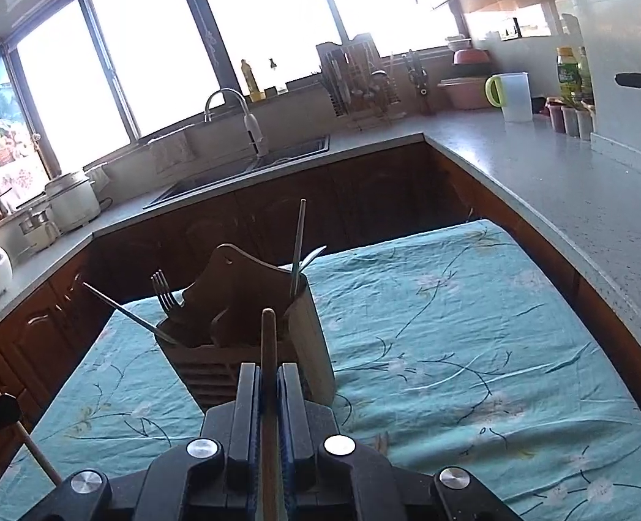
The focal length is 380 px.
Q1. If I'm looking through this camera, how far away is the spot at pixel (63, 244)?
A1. Approximately 1.45 m.

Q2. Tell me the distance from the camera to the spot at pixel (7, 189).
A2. Approximately 1.59 m.

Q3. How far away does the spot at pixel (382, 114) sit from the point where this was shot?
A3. Approximately 1.57 m.

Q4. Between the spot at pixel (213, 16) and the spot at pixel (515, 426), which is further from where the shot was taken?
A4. The spot at pixel (213, 16).

